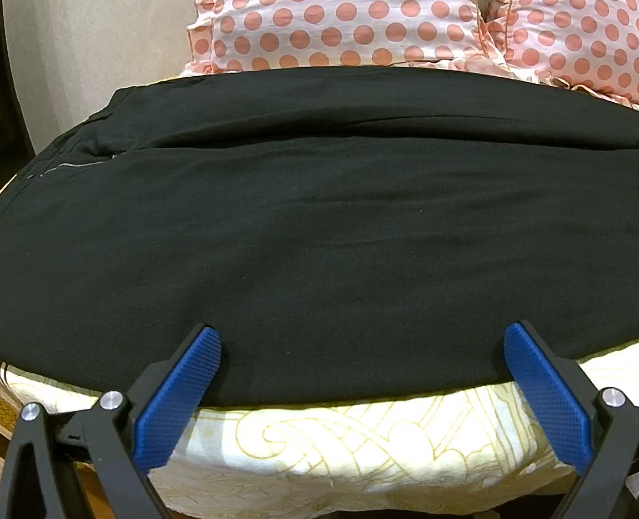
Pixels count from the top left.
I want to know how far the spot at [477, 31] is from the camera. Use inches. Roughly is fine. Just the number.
15

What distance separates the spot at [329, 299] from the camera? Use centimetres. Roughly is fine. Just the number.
12

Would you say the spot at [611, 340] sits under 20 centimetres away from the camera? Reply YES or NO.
YES

